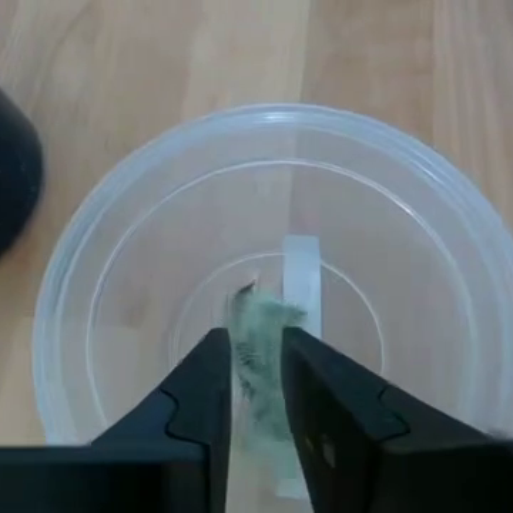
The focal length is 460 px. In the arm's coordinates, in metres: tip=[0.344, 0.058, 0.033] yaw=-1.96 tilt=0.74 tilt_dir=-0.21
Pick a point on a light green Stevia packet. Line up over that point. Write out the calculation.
Light green Stevia packet: at (257, 374)
Spot straight below the gripper: (259, 361)
Error right in the picture ≈ -0.001 m
Error up in the picture ≈ -0.004 m
Picture right, in the arm's axes = (cos(yaw), sin(yaw)) = (cos(-1.96), sin(-1.96)) = (-0.379, -0.925)
Picture up, in the arm's axes = (-sin(yaw), cos(yaw)) = (0.925, -0.379)
Move = error right × picture right + error up × picture up = -0.001 × (-0.379, -0.925) + (-0.004) × (0.925, -0.379) = (-0.003, 0.002) m
Goal = tip + move = (0.344, 0.058) + (-0.003, 0.002) = (0.341, 0.060) m
Length of the move = √((-0.003)² + 0.002²) = 0.004 m
Lined up to begin with (within 0.02 m)? 0.004 < 0.02, so yes
